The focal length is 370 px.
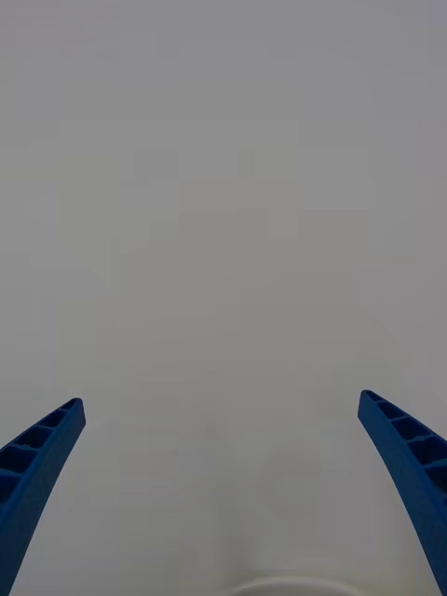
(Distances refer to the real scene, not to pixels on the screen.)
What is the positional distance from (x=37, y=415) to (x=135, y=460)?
0.085m

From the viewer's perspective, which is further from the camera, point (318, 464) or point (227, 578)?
point (227, 578)

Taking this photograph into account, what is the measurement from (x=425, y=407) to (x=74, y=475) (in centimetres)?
25.3

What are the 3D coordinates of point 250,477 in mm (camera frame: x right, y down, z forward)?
(19, 121, 245)

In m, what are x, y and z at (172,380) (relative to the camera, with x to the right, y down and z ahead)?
(-0.034, 0.056, 0.252)

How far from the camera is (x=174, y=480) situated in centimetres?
26.0

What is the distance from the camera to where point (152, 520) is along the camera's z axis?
0.269m

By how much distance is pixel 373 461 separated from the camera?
0.745 feet

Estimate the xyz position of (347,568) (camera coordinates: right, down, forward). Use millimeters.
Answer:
(83, 178, 239)

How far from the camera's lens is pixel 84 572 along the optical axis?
27.9 centimetres

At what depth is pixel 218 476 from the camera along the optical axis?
0.823ft

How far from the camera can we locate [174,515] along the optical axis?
0.866ft

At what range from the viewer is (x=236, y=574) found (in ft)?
0.844

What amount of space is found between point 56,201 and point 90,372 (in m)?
0.129

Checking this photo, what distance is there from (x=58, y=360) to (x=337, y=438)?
20.3 cm

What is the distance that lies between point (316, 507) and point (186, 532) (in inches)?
3.82

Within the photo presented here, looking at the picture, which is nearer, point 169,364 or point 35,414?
point 169,364

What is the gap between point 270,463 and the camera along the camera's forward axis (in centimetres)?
24.0

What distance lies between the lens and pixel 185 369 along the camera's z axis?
0.821 feet

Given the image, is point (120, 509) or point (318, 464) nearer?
point (318, 464)

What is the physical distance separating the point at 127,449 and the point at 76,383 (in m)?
0.061
